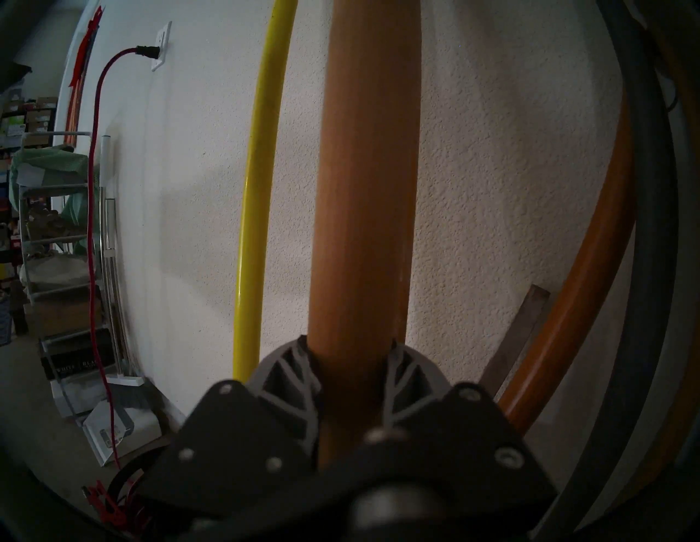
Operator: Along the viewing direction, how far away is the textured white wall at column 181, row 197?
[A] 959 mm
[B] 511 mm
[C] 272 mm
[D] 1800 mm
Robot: B
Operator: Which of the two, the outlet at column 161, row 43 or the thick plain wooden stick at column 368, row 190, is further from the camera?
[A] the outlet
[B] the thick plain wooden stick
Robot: A
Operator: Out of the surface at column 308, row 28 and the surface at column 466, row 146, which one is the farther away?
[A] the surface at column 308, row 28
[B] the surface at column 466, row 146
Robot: A
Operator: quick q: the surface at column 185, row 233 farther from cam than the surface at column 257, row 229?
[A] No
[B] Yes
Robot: B
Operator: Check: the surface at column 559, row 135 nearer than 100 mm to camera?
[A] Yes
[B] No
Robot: B
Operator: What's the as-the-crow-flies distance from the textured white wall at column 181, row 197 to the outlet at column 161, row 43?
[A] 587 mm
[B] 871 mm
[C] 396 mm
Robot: C
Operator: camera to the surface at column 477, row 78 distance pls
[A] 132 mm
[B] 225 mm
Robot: B
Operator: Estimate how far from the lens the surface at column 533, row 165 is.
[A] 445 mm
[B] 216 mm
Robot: B
